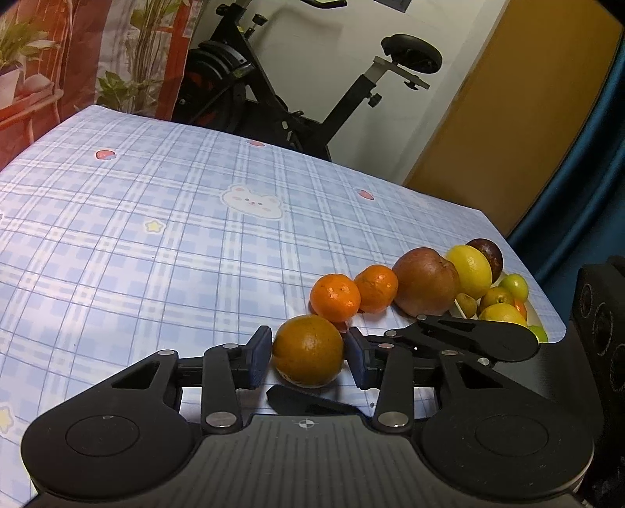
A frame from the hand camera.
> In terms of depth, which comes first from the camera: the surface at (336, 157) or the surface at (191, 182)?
surface at (191, 182)
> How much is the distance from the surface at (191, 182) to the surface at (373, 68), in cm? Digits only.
81.0
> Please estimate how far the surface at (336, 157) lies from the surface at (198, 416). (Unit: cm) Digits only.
128.0
